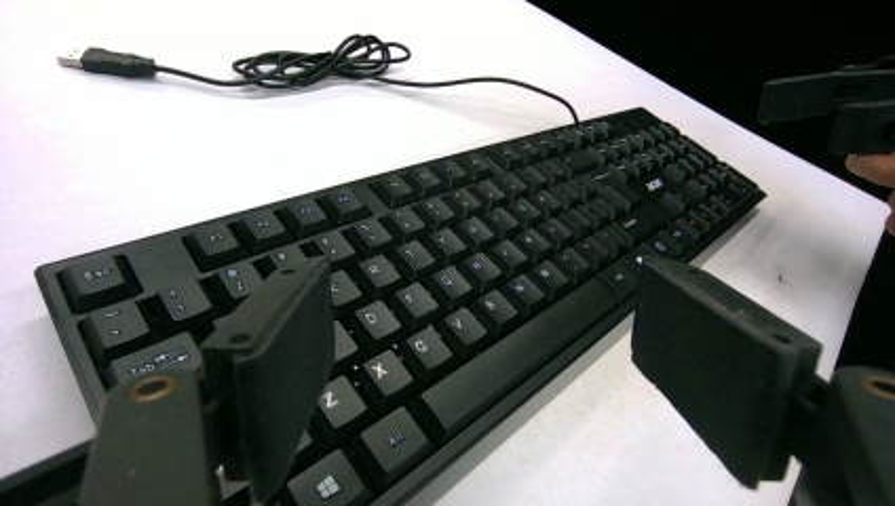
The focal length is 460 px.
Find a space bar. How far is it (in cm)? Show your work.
Position in the image: (471, 391)
Opposite edges: (503, 340), (529, 374)
Span in the image = √((529 - 503)² + (374 - 340)²) = 43 px
Physical span ≈ 1.6 cm
Distance = focal length × physical span / span in the image = 460 × 1.6 / 43 = 17.1 cm
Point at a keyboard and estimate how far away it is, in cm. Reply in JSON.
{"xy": [482, 245], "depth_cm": 21.6}
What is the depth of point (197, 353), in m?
0.141
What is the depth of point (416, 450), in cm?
14.2
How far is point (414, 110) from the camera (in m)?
0.329
